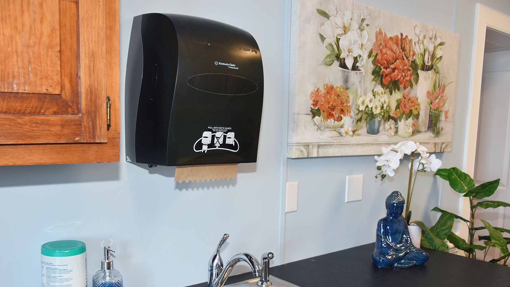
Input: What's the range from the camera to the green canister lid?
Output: ~1.5 m.
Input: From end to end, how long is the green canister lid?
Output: ~0.1 m.
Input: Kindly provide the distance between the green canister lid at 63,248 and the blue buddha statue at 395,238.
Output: ~1.1 m.
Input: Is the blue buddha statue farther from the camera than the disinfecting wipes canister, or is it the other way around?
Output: The blue buddha statue.
